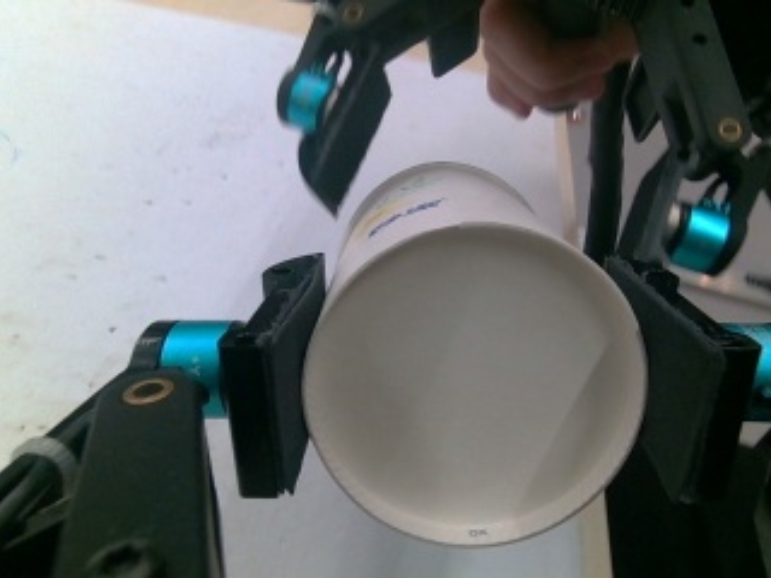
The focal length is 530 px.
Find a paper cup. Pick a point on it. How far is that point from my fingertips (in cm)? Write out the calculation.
Where the fingertips would meet: pixel (461, 323), depth: about 11.4 cm
Paper cup: pixel (475, 372), depth: about 7.9 cm
Forward = object depth - fingertip depth = 7.9 - 11.4 = -3.5 cm
Right of the fingertips: about -0.1 cm
Down from the fingertips: about 0.5 cm
Straight-line distance = sqrt(forward^2 + right^2 + down^2) = sqrt((-3.5)^2 + (-0.1)^2 + 0.5^2) = 3.5 cm
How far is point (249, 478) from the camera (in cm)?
7.8
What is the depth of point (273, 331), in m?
0.077
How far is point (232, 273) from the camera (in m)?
0.249
